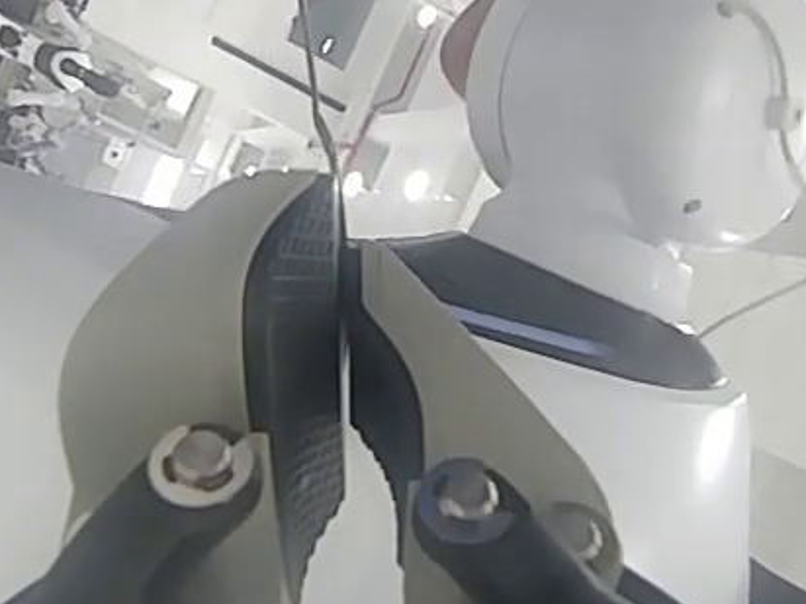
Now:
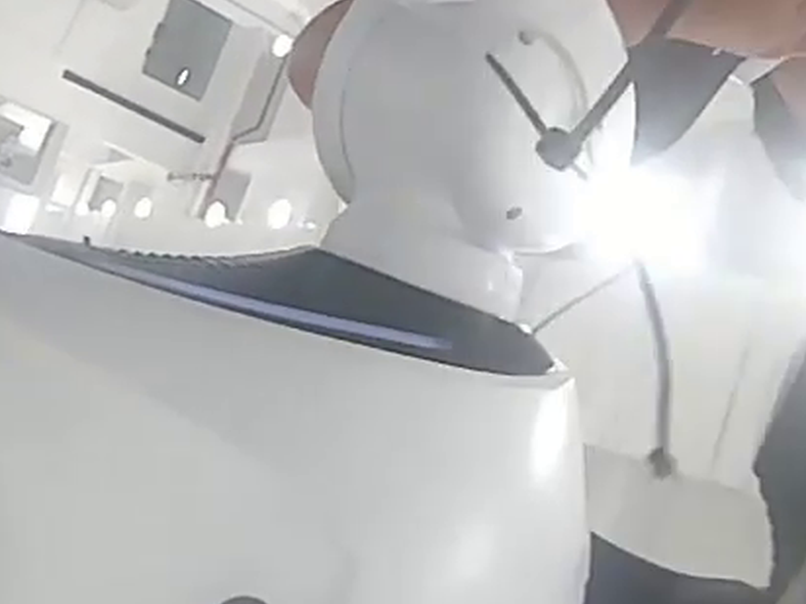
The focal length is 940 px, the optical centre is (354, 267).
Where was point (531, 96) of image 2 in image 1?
[723, 76]
